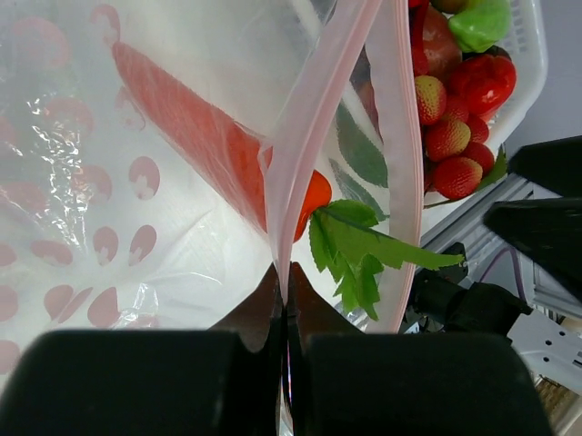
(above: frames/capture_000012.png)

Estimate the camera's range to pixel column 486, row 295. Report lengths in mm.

about 446 millimeters

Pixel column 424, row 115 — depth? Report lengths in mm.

about 286 millimeters

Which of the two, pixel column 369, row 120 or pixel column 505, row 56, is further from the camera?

pixel column 505, row 56

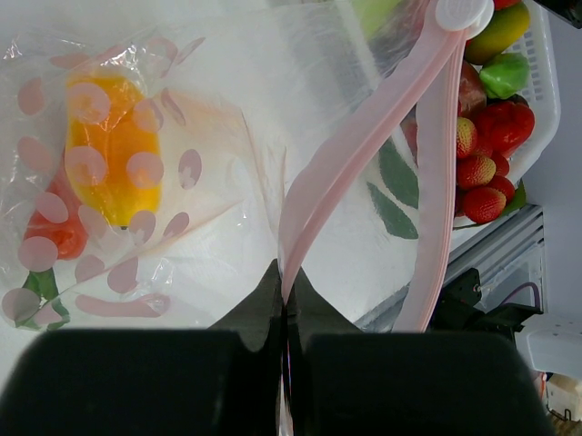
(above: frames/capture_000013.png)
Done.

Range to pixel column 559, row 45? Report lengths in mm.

about 532 millimeters

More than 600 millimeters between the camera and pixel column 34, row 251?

no

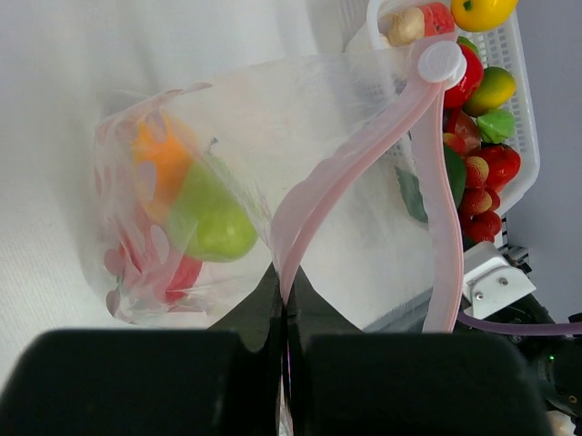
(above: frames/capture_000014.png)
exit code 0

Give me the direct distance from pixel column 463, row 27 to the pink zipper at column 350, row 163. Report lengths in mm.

about 483 millimeters

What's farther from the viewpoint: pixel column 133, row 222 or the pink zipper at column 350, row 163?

pixel column 133, row 222

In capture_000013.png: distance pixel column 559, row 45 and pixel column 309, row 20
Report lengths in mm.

about 424 millimeters

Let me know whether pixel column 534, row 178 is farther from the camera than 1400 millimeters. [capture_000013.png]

no

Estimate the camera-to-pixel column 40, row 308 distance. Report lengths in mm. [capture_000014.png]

about 354 millimeters

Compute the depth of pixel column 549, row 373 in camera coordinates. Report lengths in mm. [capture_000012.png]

about 375 millimeters

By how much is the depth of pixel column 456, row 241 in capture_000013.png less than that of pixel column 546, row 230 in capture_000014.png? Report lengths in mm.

143 millimeters

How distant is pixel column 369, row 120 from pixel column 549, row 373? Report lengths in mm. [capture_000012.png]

about 335 millimeters

